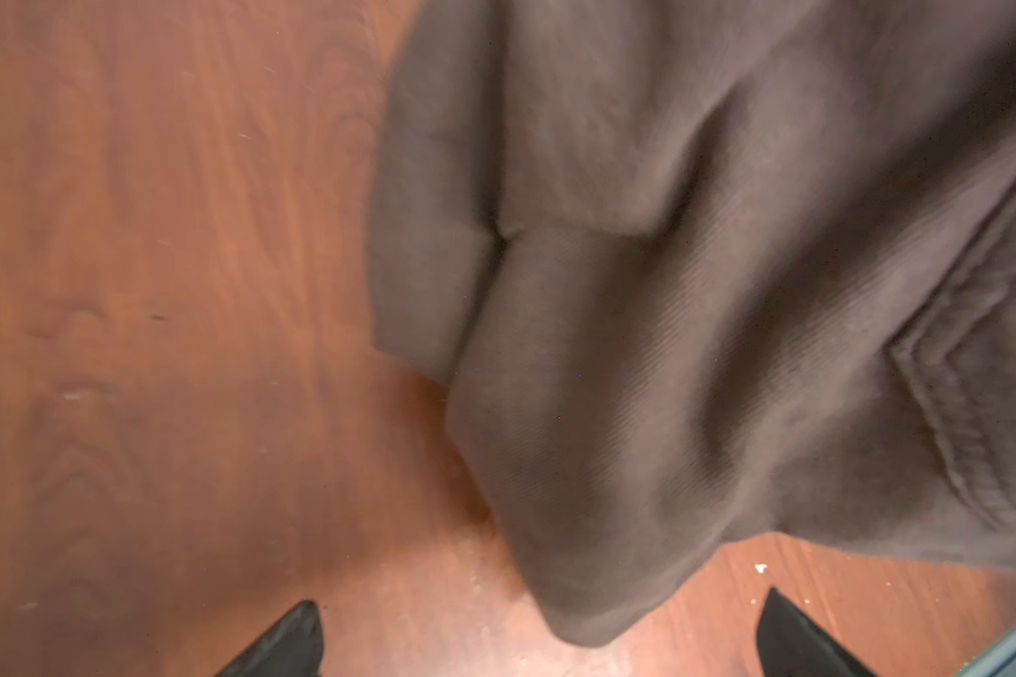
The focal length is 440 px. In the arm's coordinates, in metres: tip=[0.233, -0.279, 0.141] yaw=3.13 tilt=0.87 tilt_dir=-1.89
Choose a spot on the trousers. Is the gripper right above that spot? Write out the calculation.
Trousers: pixel (741, 263)
Going straight down, the gripper lands at: (446, 576)
Offset right in the picture ≈ 0.033 m
Offset up in the picture ≈ 0.066 m
Picture right, in the arm's axes = (cos(yaw), sin(yaw)) = (cos(3.13), sin(3.13)) = (-1.000, 0.012)
Picture up, in the arm's axes = (-sin(yaw), cos(yaw)) = (-0.012, -1.000)
Move = offset right × picture right + offset up × picture up = 0.033 × (-1.000, 0.012) + 0.066 × (-0.012, -1.000) = (-0.034, -0.066) m
Target = tip + move = (0.233, -0.279) + (-0.034, -0.066) = (0.199, -0.345) m
Length of the move = √((-0.034)² + (-0.066)²) = 0.074 m
Lined up (within 0.02 m)? 0.074 ≥ 0.02, so no
